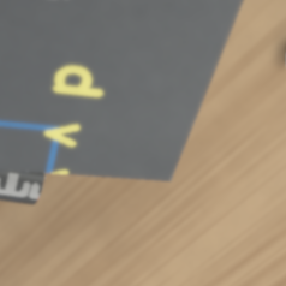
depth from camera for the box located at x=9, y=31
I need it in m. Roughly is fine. I'd say 0.10 m.
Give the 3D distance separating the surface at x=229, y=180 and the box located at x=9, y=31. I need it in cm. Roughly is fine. I'd say 9 cm.
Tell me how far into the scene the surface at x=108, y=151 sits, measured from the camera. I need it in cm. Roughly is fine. 12 cm from the camera.
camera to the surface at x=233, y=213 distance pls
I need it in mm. Roughly 187 mm from the viewpoint.
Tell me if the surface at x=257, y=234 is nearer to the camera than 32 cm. yes
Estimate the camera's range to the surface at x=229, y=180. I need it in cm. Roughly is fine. 18 cm.
